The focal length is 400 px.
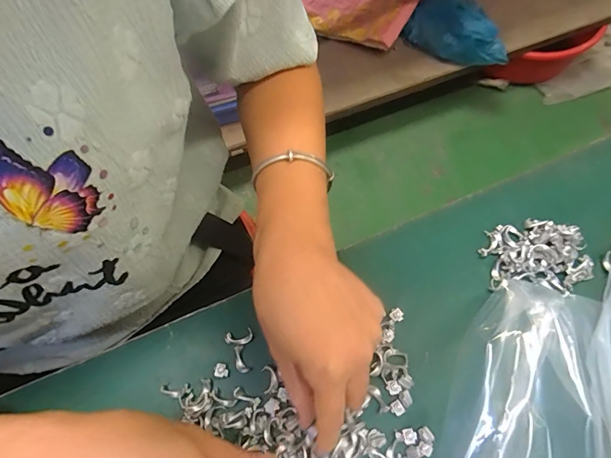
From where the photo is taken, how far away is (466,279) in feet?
0.965

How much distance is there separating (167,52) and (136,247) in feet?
0.381

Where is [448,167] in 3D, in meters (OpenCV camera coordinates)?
(0.434, -0.185, 1.182)

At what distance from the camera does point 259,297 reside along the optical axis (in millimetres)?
233

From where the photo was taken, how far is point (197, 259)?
42.6 cm

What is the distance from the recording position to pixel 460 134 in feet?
4.006

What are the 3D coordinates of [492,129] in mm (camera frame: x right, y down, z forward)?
(578, -305, 1197)

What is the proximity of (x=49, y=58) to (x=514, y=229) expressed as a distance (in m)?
0.307

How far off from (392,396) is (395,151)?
100.8cm

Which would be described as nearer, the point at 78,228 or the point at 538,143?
the point at 78,228

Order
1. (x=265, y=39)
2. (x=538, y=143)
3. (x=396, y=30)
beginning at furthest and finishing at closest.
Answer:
(x=538, y=143), (x=396, y=30), (x=265, y=39)

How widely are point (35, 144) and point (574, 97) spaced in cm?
142.6

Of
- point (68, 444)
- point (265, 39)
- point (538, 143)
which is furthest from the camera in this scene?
point (538, 143)

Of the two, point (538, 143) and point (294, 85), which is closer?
point (294, 85)

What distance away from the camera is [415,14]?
3.494 ft

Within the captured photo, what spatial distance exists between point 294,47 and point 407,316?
217 millimetres

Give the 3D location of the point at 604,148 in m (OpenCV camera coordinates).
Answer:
(0.253, -0.068, 0.323)

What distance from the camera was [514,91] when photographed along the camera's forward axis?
120.0 cm

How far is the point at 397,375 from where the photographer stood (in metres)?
0.264

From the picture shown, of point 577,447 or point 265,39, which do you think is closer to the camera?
point 577,447

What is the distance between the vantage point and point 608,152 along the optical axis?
320 millimetres

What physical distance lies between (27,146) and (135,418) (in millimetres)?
141

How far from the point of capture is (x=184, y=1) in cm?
22.5
